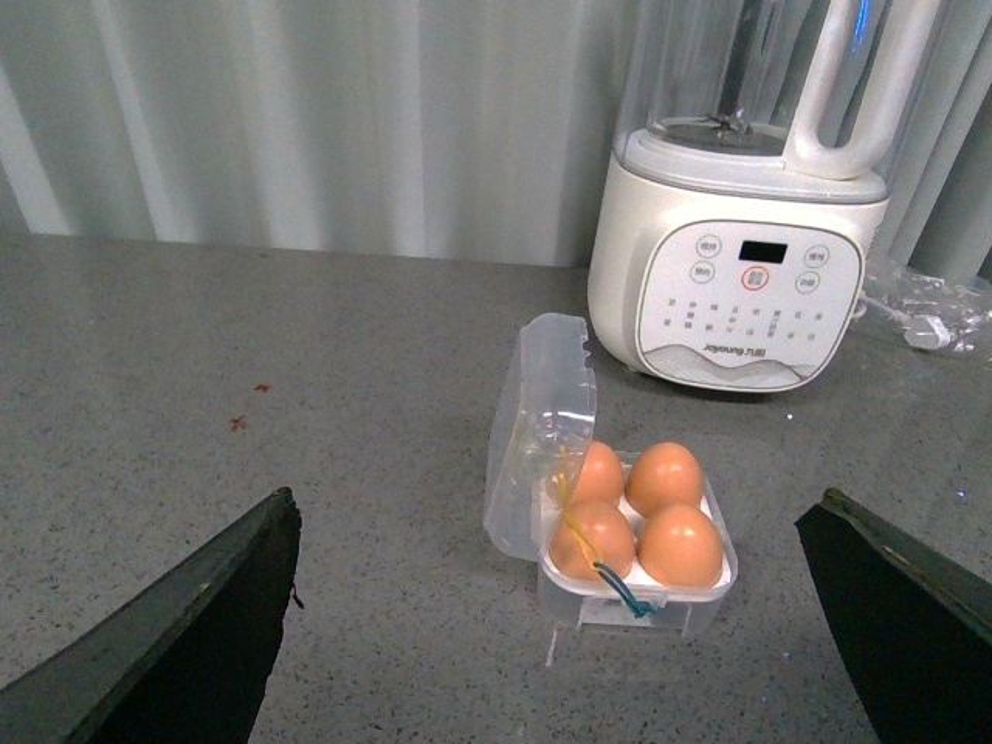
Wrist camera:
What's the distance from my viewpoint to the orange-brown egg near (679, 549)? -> 28.8 cm.
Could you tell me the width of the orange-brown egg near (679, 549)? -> 3.8 cm.
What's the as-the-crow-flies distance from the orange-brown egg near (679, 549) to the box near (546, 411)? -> 10.8 cm.
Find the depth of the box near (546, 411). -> 23.7 cm.
